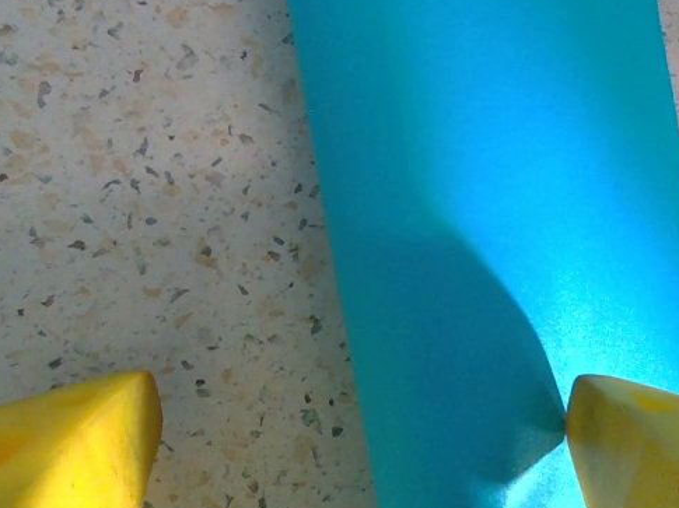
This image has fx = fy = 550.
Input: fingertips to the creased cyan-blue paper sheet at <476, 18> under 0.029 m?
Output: no
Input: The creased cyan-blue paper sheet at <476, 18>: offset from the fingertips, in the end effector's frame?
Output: right by 0.019 m, then up by 0.058 m, then forward by 0.032 m
